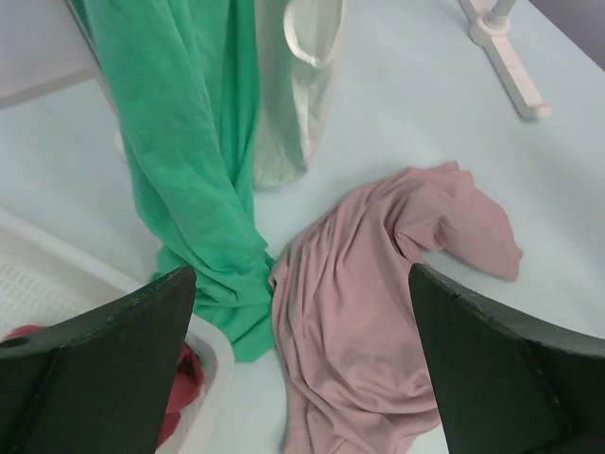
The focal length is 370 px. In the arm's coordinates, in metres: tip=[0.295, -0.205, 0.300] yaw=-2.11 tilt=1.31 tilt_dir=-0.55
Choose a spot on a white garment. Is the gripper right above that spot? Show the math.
White garment: pixel (299, 32)
Spot straight below the gripper: (289, 349)
Offset right in the image ≈ 0.001 m
Offset up in the image ≈ 0.218 m
Image right, in the arm's axes = (cos(yaw), sin(yaw)) = (cos(-2.11), sin(-2.11)) = (-0.513, -0.858)
Image up, in the arm's axes = (-sin(yaw), cos(yaw)) = (0.858, -0.513)
Move = offset right × image right + offset up × image up = 0.001 × (-0.513, -0.858) + 0.218 × (0.858, -0.513) = (0.187, -0.113) m
Target = tip + move = (0.295, -0.205) + (0.187, -0.113) = (0.482, -0.318) m
Length of the move = √(0.187² + (-0.113)²) = 0.218 m
Lined up (within 0.02 m)? 0.218 ≥ 0.02, so no
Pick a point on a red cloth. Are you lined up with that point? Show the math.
Red cloth: pixel (187, 382)
Spot straight below the gripper: (289, 349)
Offset right in the image ≈ -0.092 m
Offset up in the image ≈ -0.034 m
Image right, in the arm's axes = (cos(yaw), sin(yaw)) = (cos(-2.11), sin(-2.11)) = (-0.513, -0.858)
Image up, in the arm's axes = (-sin(yaw), cos(yaw)) = (0.858, -0.513)
Move = offset right × image right + offset up × image up = -0.092 × (-0.513, -0.858) + (-0.034) × (0.858, -0.513) = (0.018, 0.096) m
Target = tip + move = (0.295, -0.205) + (0.018, 0.096) = (0.313, -0.109) m
Length of the move = √(0.018² + 0.096²) = 0.098 m
Lined up (within 0.02 m)? 0.098 ≥ 0.02, so no
